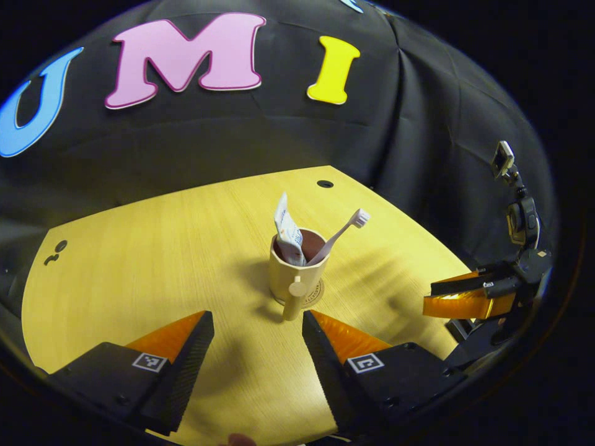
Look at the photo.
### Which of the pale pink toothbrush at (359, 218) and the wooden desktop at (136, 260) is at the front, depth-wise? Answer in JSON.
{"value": "pale pink toothbrush"}

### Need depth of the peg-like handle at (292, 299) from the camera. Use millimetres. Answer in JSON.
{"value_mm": 195}

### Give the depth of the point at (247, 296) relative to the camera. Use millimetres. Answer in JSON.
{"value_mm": 277}

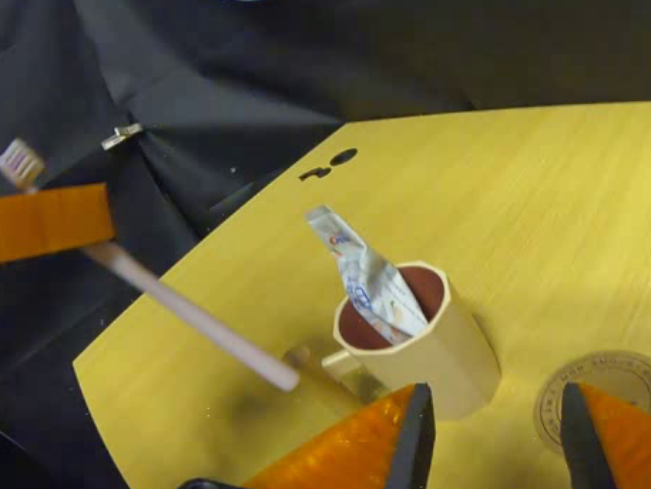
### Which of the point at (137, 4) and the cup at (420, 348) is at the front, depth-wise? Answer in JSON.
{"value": "cup at (420, 348)"}

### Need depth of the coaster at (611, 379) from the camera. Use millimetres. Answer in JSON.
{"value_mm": 222}

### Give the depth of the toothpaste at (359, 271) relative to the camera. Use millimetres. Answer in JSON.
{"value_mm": 245}

